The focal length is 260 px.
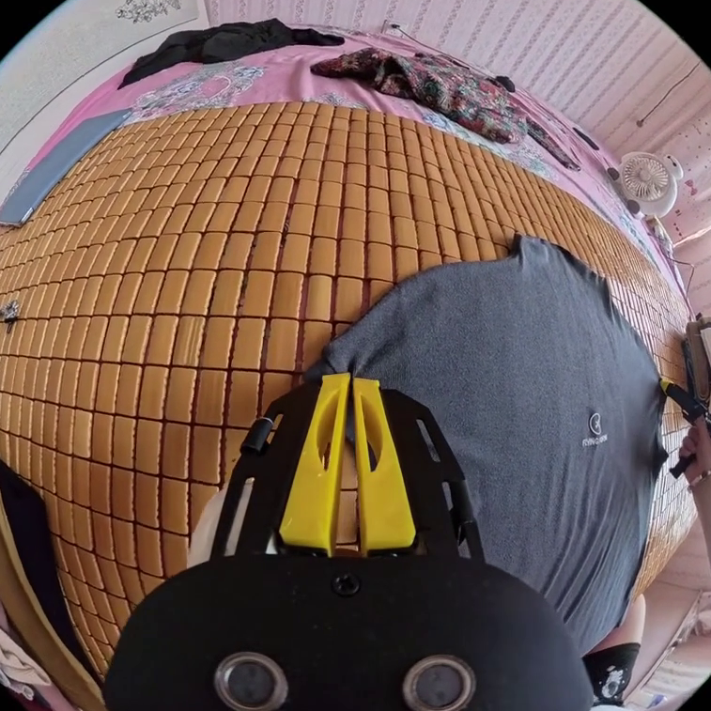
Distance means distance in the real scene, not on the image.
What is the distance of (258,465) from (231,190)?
25.5 centimetres

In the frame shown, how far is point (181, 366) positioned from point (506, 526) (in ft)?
0.923

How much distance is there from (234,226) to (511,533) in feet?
1.150

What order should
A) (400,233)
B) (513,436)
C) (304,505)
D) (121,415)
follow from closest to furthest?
1. (304,505)
2. (121,415)
3. (513,436)
4. (400,233)

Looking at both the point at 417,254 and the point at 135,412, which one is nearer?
the point at 135,412

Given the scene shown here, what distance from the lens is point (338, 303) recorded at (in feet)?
0.641

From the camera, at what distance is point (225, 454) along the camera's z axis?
0.153 m

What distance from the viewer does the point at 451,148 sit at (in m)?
0.306

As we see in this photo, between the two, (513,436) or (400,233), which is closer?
(513,436)

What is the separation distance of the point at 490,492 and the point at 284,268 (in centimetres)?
23.8

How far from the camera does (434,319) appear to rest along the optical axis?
20.0cm

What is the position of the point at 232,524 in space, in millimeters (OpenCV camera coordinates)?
(-34, 45, 58)

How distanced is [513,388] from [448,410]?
7.1 centimetres

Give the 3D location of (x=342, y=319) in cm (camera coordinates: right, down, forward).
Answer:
(-1.0, -2.6, 19.2)

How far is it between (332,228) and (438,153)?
226 millimetres

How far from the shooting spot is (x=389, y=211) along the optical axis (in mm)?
238

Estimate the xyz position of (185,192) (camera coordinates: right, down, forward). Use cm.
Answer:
(-16.9, -16.7, 20.5)

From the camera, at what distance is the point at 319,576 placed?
43 mm

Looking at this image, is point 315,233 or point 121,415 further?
point 315,233

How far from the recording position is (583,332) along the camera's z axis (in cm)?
25.0

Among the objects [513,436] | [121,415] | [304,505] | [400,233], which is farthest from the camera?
[400,233]

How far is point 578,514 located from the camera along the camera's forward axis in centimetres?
18.4

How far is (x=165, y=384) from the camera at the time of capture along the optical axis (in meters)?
0.157
